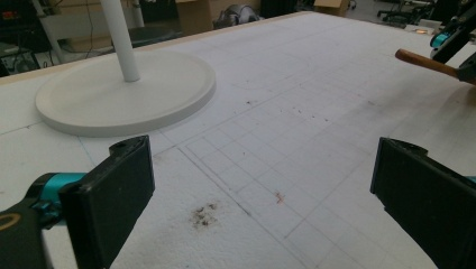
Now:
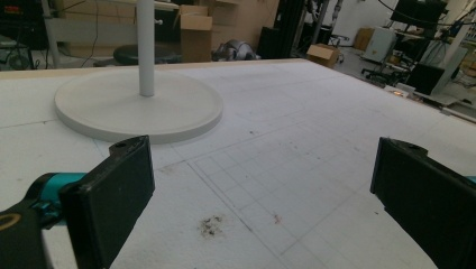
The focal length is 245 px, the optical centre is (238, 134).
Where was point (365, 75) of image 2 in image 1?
[382, 18]
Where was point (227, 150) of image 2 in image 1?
[222, 127]
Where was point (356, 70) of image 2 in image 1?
[371, 13]
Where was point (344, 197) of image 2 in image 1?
[357, 161]
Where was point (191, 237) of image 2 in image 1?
[182, 230]
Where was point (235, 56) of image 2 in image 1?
[237, 22]
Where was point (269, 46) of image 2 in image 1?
[271, 4]
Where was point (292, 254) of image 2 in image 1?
[297, 237]
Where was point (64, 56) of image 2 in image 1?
[69, 53]
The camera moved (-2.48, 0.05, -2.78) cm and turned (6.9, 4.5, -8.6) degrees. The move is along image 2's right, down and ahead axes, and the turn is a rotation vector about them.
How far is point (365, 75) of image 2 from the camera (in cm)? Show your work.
In image 1: (382, 18)
Lens distortion: small
Corrected for the turn = (382, 18) rotated by (-6.9, -4.5, 8.6) degrees = (364, 75)
Parallax in x = 364 - 365 = -1 px, too small to triangulate
Depth ≈ 358.4 cm
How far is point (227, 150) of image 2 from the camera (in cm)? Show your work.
In image 1: (222, 127)
Lens distortion: small
Corrected for the turn = (222, 127) rotated by (-6.9, -4.5, 8.6) degrees = (202, 153)
Parallax in x = 202 - 227 = -25 px
Pixels from centre = 202 - 238 = -36 px
Depth = (focal length * move right - pixels from centre * move ahead) / parallax = (245 * (-2.48) - (-36) * (-2.78)) / (-25) = (-607.6 - 100.08) / (-25) = -707.68 / (-25) = 28.3 cm
